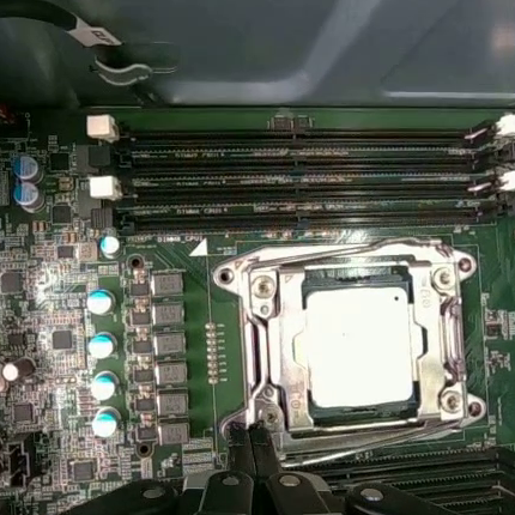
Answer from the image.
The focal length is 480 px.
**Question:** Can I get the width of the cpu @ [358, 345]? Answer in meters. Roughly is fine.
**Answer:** 0.04 m

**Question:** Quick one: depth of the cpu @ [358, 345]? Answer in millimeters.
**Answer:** 174 mm

